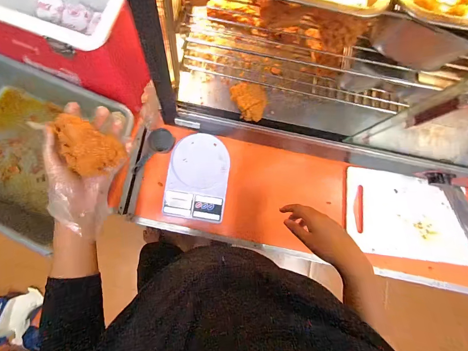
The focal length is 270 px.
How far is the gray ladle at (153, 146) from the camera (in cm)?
69.6
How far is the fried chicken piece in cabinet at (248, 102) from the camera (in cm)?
57.9
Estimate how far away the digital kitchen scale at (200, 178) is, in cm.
68.4
